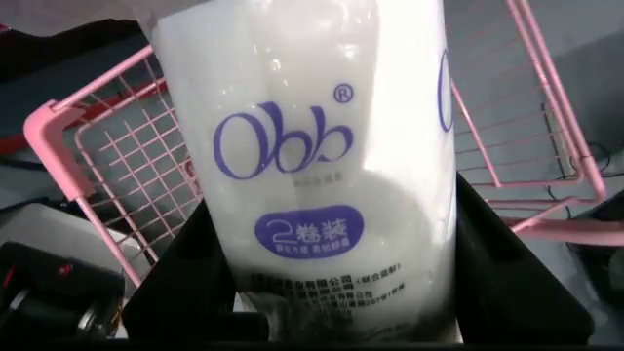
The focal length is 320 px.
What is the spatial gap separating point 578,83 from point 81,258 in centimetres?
176.2

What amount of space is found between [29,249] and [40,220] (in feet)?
0.229

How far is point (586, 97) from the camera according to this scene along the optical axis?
126.1cm

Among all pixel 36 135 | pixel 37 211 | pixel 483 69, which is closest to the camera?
pixel 36 135

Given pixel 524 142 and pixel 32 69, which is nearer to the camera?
pixel 32 69

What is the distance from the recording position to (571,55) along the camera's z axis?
4.033 feet

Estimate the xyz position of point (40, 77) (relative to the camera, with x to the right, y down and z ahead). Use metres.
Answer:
(-0.694, -0.266, 0.808)

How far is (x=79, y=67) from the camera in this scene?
82.1cm

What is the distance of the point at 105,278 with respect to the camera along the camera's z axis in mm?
740

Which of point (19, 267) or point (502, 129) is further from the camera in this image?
point (502, 129)

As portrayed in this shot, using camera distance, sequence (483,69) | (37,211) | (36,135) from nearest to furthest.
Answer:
(36,135) → (37,211) → (483,69)

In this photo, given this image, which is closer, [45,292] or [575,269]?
[45,292]

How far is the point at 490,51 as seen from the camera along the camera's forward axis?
3.832 ft

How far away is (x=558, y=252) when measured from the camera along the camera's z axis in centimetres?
119.8

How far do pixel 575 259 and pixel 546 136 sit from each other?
48.2cm

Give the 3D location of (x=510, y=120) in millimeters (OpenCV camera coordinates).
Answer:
(769, -231, 1217)

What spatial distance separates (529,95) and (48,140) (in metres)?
1.452

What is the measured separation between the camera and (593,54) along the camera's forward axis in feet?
4.099

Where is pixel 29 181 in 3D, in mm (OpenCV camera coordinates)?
(-746, 3, 838)

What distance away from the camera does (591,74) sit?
125.6 centimetres

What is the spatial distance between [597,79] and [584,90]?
74 millimetres

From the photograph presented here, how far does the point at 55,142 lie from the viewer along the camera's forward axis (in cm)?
28.8

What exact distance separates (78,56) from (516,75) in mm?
1434
